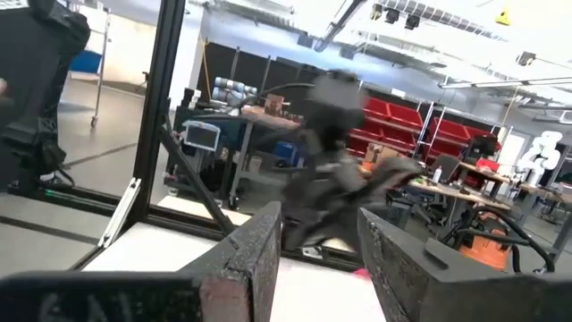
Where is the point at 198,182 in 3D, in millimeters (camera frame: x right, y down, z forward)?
(-192, 42, 631)

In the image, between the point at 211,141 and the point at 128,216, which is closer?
the point at 128,216

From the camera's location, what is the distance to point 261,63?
4186 millimetres

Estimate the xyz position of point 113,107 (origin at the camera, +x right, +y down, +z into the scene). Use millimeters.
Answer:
(-2925, -930, 4850)

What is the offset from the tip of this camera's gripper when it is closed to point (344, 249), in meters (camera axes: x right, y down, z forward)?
(0.141, 0.208, 0.647)

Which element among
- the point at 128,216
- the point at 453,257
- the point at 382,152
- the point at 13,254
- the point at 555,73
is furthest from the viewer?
the point at 555,73

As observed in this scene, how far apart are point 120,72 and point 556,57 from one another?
6.300m

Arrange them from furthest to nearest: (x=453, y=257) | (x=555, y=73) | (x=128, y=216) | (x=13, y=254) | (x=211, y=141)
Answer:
(x=555, y=73) → (x=211, y=141) → (x=128, y=216) → (x=13, y=254) → (x=453, y=257)

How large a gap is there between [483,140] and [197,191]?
4224 mm

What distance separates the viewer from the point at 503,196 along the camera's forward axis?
328.1cm

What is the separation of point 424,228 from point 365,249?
3803mm

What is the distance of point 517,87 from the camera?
171.41 inches

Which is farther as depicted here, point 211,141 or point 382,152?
point 382,152

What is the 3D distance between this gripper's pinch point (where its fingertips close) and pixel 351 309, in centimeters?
52.5

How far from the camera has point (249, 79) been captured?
417.6 cm

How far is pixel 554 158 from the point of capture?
2652mm

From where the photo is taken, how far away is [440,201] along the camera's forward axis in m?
3.531

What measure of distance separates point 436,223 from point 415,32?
2782mm

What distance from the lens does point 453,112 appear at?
14.195ft

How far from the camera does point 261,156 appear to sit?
11.533 ft

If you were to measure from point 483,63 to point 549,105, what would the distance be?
1.305 metres

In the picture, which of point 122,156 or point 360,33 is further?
point 360,33

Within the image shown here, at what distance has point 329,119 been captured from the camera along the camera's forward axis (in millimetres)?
338

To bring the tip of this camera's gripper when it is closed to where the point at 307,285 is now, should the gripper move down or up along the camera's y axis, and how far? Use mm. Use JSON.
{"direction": "down", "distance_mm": 231}

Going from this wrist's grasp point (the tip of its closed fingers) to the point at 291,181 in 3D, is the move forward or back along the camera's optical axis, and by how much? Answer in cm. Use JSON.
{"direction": "forward", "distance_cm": 22.6}

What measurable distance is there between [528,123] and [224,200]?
4.826 metres

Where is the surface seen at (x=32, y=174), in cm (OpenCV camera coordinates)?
(-55.4, 2.6, 62.2)
